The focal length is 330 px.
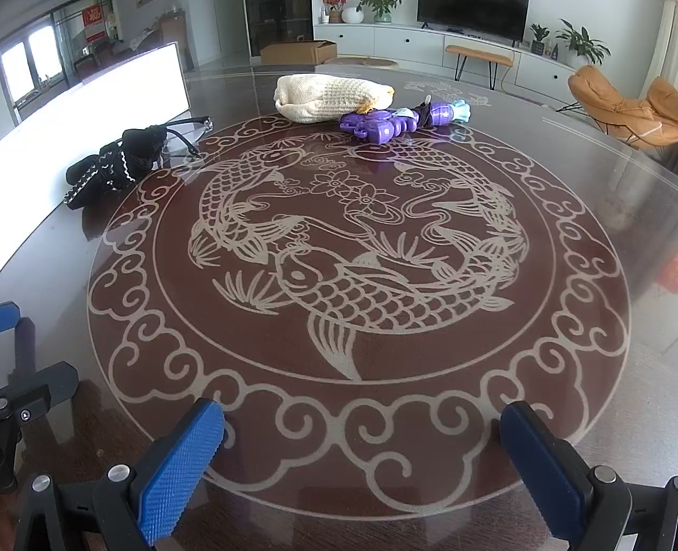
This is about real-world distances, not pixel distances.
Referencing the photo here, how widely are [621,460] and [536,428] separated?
0.066 m

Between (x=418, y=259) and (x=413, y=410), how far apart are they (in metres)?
0.077

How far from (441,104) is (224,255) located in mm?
226

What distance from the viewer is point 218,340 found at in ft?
0.438

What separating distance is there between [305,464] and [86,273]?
18.6 centimetres

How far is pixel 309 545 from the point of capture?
7.9cm

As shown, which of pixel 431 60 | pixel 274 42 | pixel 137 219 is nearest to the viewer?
pixel 137 219

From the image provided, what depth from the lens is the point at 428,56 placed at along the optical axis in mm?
2159

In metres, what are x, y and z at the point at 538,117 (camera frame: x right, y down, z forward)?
(0.244, -0.207, 0.321)

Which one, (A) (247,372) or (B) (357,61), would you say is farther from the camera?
(B) (357,61)

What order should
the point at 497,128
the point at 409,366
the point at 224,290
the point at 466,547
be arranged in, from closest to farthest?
the point at 466,547 → the point at 409,366 → the point at 224,290 → the point at 497,128

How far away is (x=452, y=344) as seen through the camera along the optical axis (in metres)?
0.126

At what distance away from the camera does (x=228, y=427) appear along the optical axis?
10.8 centimetres

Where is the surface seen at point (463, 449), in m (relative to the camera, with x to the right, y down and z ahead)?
(0.044, 0.061, 0.097)

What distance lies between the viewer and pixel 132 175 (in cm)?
22.7

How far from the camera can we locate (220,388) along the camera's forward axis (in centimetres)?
11.8

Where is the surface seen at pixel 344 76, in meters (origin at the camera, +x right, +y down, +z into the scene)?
(0.003, -0.287, 0.409)

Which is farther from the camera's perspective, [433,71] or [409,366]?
[433,71]

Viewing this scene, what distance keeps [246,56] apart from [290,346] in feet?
13.811

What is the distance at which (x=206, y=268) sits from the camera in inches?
6.41

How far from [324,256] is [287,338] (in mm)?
49

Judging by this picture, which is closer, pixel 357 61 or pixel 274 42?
pixel 357 61

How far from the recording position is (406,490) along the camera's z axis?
9.0 centimetres
